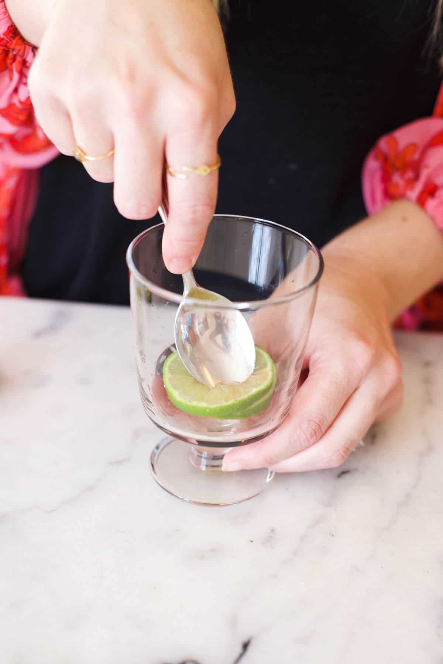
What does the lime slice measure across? Just about 4.8 cm.
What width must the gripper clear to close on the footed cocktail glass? I'd say 7.8 cm.
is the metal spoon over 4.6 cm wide No.
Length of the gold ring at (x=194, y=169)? Looks like 2.0 cm.
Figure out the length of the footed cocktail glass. Estimated 13.1 cm.
